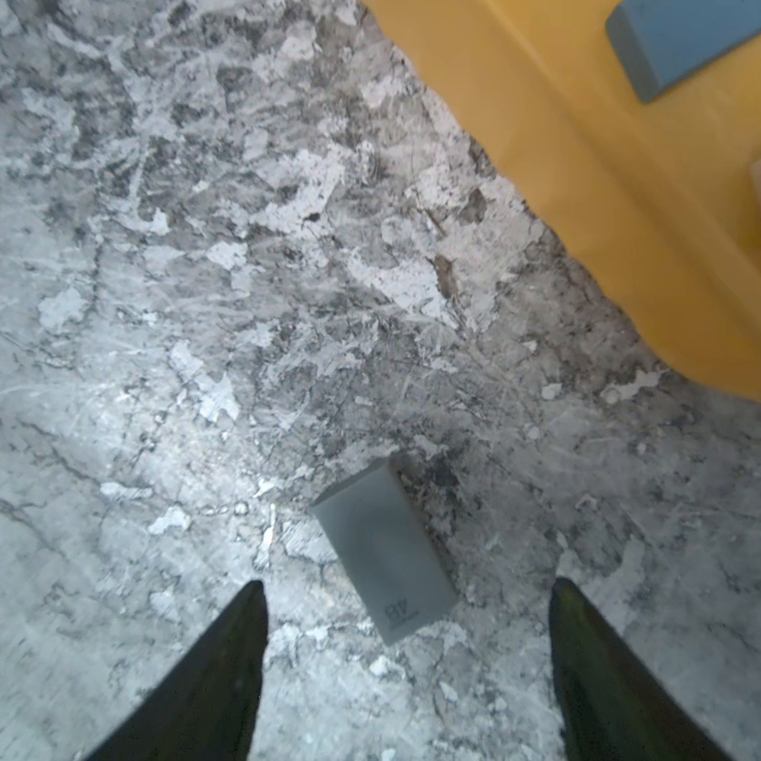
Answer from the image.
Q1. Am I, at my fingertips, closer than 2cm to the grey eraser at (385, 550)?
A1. no

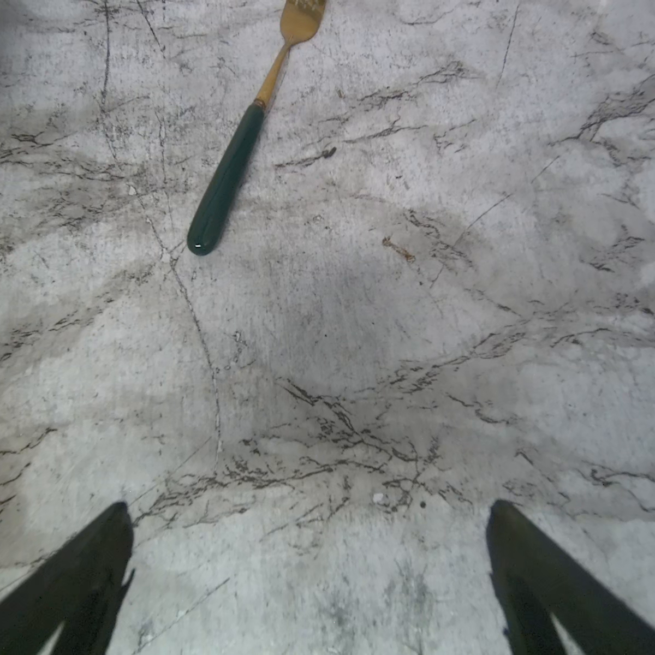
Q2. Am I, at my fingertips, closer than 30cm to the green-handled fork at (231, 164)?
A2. yes

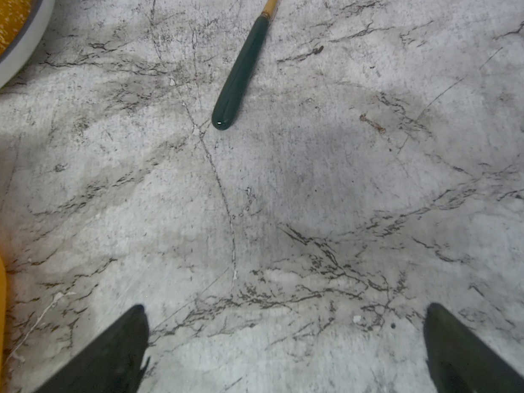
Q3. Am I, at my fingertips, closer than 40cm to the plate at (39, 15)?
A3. yes

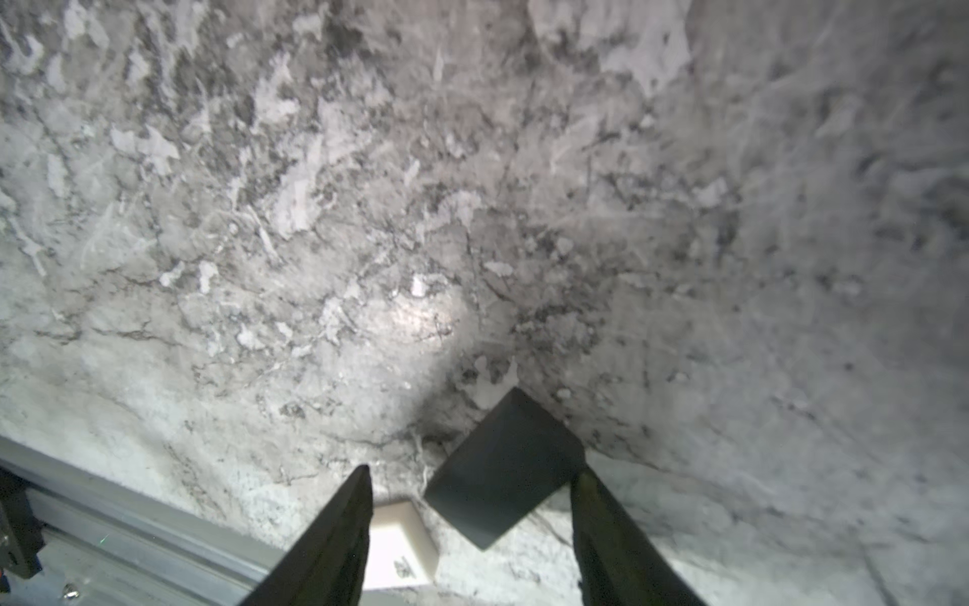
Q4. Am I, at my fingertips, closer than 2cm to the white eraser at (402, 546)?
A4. no

